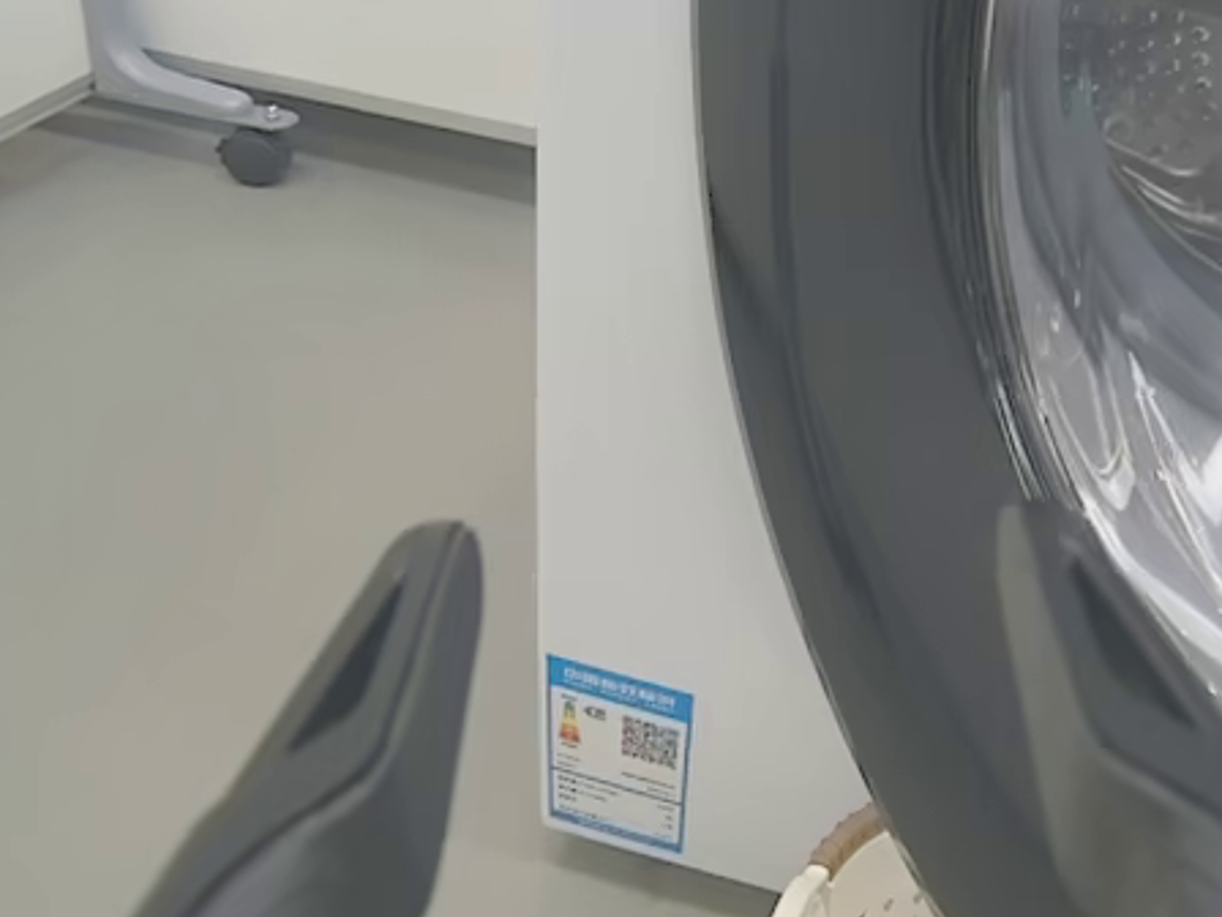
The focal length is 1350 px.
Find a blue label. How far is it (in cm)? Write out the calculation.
Location: (620, 749)
Endpoints: (545, 751), (687, 761)
Size in pixels = sqrt((687 - 545)^2 + (761 - 751)^2) = 142 px
True size: about 6.4 cm
Depth = focal length * true size / size in pixels = 1350 * 6.4 / 142 = 60.8 cm
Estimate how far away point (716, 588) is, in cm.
50.7
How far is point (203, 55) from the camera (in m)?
1.217
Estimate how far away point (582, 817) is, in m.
0.603
